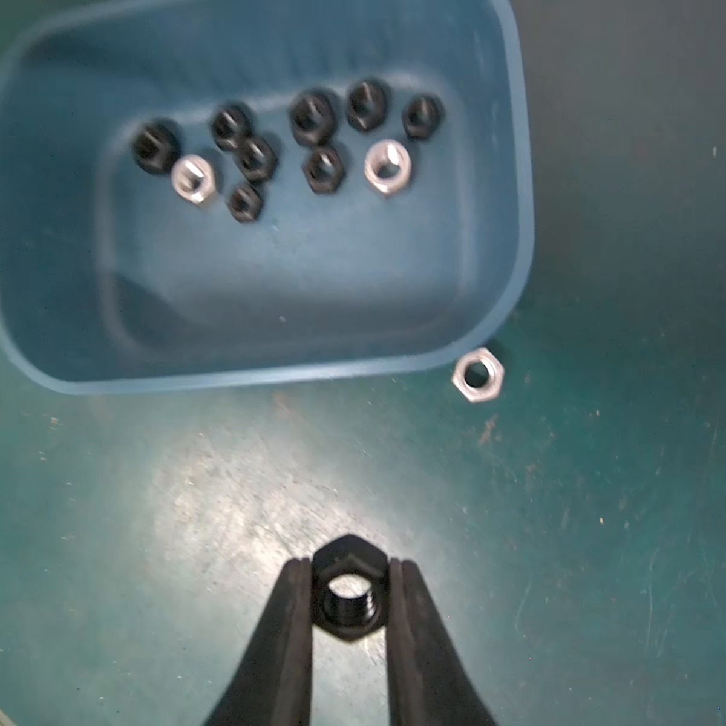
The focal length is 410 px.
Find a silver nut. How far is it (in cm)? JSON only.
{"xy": [193, 175], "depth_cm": 24.3}
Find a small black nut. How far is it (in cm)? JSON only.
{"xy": [423, 114], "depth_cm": 22.4}
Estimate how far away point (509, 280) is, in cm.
15.7
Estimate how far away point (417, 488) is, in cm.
22.4
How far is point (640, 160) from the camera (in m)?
0.21
